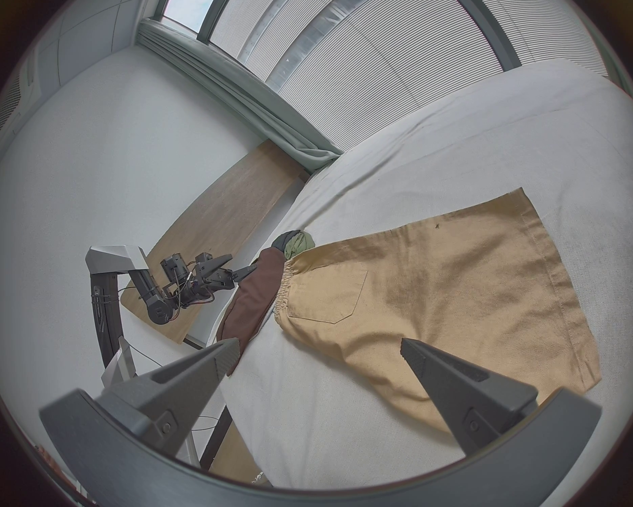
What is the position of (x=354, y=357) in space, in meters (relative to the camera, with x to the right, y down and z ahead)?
(0.045, 0.122, 0.185)

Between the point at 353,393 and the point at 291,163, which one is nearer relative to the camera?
the point at 353,393

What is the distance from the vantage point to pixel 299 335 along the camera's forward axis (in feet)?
0.935

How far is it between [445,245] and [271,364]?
38.1 centimetres

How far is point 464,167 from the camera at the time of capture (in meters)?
0.259

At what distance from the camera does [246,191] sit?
106.9 cm

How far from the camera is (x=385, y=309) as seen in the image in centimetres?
22.0

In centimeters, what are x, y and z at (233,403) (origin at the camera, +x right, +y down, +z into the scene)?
(-20.7, 36.9, 32.4)

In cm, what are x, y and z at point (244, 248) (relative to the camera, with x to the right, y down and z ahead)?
(-43.6, -3.0, 101.9)

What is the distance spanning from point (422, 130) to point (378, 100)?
1.956ft

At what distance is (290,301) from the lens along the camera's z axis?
0.330m

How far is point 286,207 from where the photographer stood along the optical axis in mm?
1251

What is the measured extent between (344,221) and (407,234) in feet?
0.813

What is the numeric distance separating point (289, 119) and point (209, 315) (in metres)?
1.350

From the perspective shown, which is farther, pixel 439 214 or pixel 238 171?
pixel 238 171

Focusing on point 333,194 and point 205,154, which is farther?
point 205,154

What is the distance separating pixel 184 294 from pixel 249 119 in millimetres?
1313

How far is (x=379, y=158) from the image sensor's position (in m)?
0.607

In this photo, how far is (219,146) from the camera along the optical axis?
3.350 feet

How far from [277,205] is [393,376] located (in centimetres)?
121.7

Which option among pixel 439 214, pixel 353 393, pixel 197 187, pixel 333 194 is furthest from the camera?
pixel 197 187

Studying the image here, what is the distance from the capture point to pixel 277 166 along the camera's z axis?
1246 millimetres

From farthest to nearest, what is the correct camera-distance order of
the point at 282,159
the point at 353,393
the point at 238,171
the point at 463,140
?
the point at 282,159
the point at 238,171
the point at 463,140
the point at 353,393
